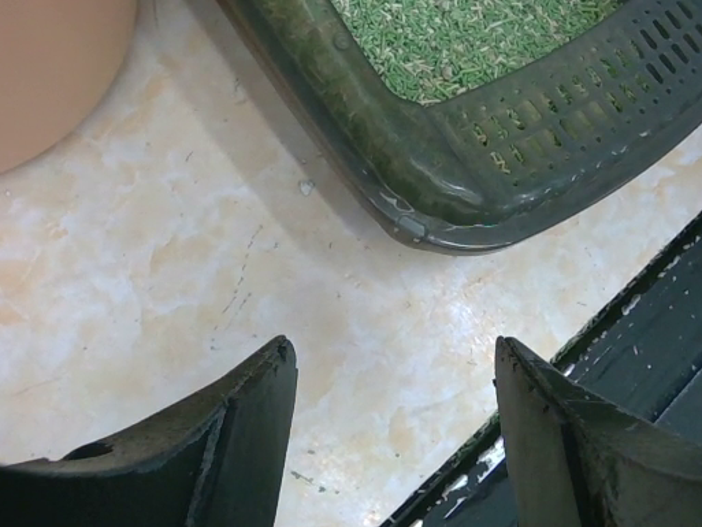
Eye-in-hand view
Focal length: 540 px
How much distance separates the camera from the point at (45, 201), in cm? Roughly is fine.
27 centimetres.
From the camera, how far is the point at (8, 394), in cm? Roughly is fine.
25 centimetres.
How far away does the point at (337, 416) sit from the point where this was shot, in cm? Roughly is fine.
28 centimetres.
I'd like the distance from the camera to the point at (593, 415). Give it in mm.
88 millimetres.
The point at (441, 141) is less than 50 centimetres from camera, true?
Yes.
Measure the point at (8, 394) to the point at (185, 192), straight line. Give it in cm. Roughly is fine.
12 centimetres.
